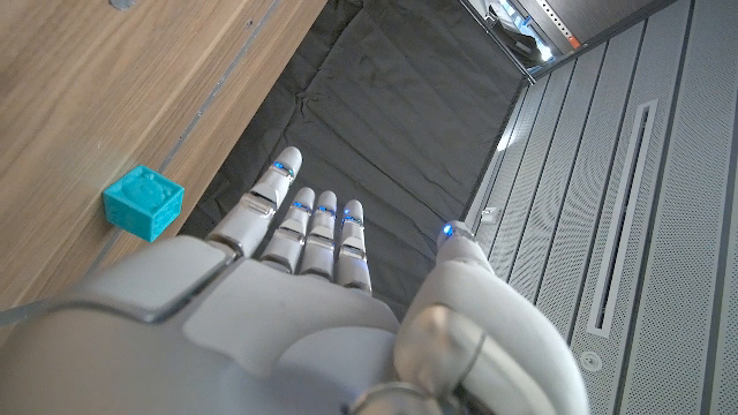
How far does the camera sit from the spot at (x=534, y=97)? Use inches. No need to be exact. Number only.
90

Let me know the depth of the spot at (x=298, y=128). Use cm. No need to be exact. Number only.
79

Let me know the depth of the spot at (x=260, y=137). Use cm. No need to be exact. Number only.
74

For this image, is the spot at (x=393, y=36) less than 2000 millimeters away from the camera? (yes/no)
yes

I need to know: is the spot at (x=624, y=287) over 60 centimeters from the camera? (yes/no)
yes

